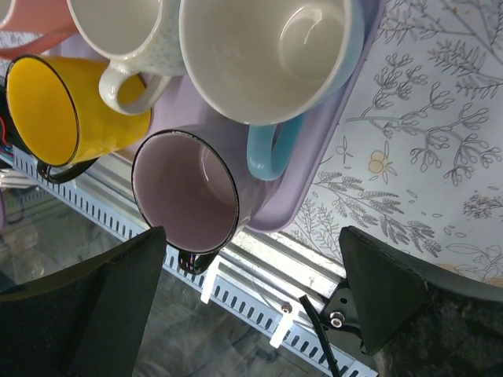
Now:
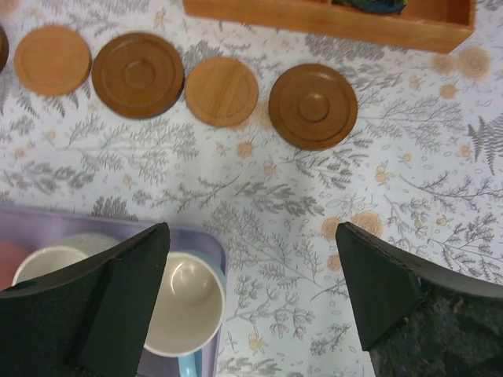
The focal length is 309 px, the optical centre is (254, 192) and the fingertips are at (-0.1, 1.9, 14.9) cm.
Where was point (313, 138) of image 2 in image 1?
out of view
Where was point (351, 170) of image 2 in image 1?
out of view
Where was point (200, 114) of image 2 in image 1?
out of view
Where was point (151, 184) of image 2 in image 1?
out of view
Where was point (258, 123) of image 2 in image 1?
out of view
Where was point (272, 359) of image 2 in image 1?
[395, 195]
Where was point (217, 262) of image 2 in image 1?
[364, 18]
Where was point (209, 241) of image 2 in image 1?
out of view
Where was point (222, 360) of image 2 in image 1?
[324, 170]
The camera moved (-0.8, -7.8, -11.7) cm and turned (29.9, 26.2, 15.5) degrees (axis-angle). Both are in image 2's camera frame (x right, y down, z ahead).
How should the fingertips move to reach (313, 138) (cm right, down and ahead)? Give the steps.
In image 1: out of view, so can't triangulate
Estimated depth ≈ 36.9 cm
Right of the camera = (x - centre x) · depth / focal length = (313 - 254) · 36.9 / 309 = 7.0 cm
Down from the camera = (y - centre y) · depth / focal length = (138 - 192) · 36.9 / 309 = -6.4 cm
From the fingertips = (right, down, depth) - fingertips = (7.0, -6.4, 36.9) - (-0.1, 1.9, 14.9) = (7.1, -8.3, 22.0) cm
Is that point where the fingertips would close? no
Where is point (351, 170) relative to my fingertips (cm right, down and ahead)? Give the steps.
In image 1: out of view, so can't triangulate
Estimated depth ≈ 37.7 cm
Right of the camera = (x - centre x) · depth / focal length = (351 - 254) · 37.7 / 309 = 11.8 cm
Down from the camera = (y - centre y) · depth / focal length = (170 - 192) · 37.7 / 309 = -2.7 cm
From the fingertips = (right, down, depth) - fingertips = (11.8, -2.7, 37.7) - (-0.1, 1.9, 14.9) = (11.9, -4.6, 22.8) cm
Is that point where the fingertips would close? no
